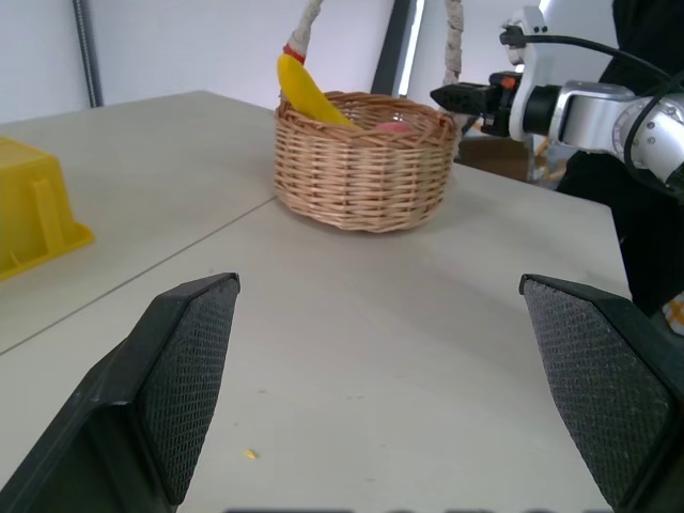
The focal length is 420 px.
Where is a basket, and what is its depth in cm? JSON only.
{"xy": [361, 160], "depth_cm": 37.2}
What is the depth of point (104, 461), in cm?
5.7
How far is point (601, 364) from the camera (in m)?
0.07
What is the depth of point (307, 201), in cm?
41.3
